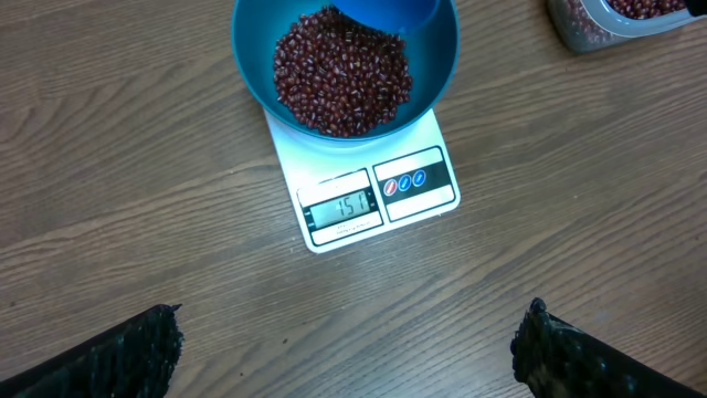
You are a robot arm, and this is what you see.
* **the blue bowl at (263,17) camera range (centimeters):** 29.1
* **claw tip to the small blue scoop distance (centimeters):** 26.3
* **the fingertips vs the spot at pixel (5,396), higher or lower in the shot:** higher
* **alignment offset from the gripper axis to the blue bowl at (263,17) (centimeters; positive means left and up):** 7.4, 7.8
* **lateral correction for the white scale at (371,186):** right
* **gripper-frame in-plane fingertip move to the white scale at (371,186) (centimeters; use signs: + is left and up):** -1.6, -6.4
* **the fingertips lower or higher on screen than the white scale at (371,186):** lower
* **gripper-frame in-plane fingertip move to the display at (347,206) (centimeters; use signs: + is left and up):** 0.6, -8.0
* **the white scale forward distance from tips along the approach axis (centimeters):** 23.7
